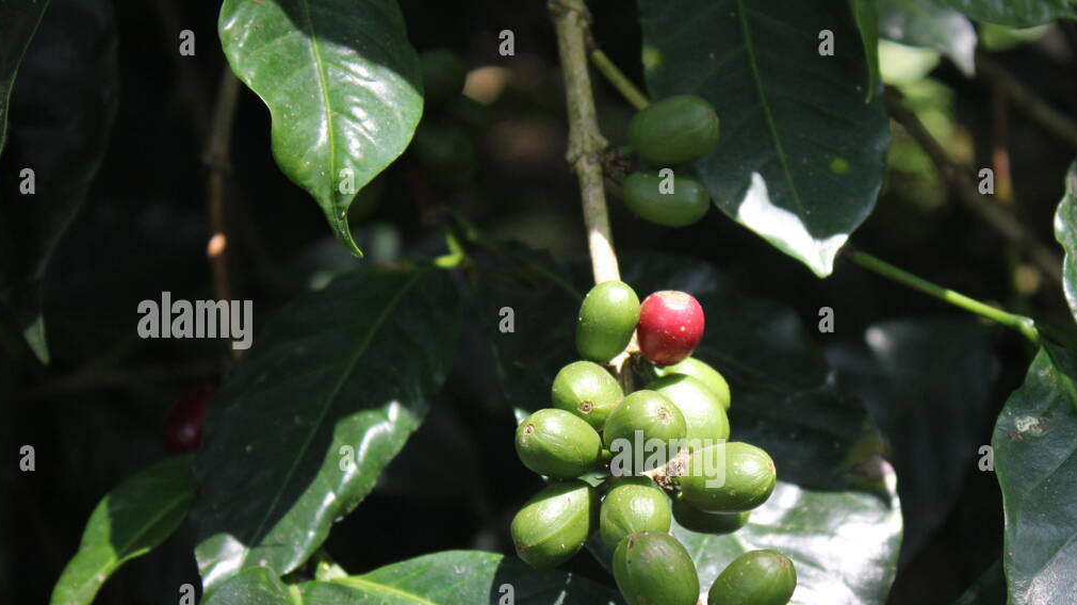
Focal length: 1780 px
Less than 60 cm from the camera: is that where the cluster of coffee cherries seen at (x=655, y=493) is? Yes
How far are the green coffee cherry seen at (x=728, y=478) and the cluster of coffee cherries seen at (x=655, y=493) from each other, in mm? Approximately 13 mm.
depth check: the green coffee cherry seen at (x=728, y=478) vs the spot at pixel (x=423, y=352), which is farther It would be the spot at pixel (x=423, y=352).
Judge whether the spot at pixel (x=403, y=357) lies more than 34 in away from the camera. No
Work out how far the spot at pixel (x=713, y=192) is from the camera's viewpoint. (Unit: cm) It's about 34.6 cm away.
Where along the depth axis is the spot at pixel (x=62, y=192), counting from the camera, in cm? 36.8 cm from the camera.
